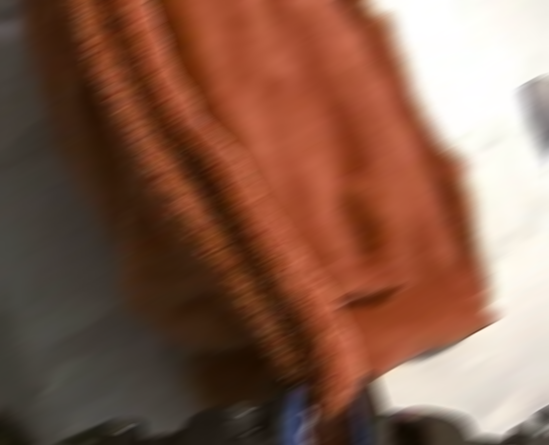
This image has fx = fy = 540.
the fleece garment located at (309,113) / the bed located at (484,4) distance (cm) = 53.3
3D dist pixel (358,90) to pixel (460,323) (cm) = 22.1
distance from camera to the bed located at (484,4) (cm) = 78.5
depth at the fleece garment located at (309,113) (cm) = 43.0
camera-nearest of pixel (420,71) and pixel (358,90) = pixel (358,90)
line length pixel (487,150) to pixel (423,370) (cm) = 30.6
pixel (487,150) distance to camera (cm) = 62.9
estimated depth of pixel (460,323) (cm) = 45.4
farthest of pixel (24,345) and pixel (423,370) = pixel (423,370)
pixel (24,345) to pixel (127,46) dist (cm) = 25.3
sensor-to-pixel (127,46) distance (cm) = 11.5
